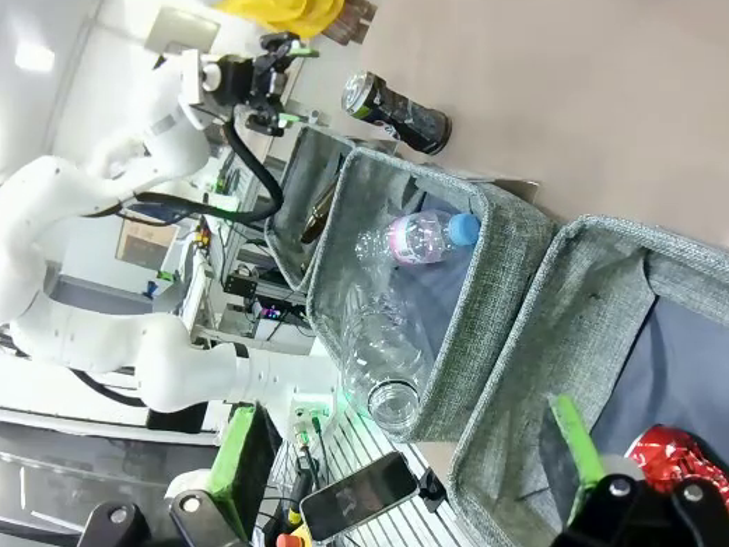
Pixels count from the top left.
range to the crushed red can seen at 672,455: 232 millimeters.
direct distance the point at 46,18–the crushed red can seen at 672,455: 4888 millimeters.
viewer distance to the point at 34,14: 3158 millimeters.
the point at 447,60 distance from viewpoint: 660 millimeters.
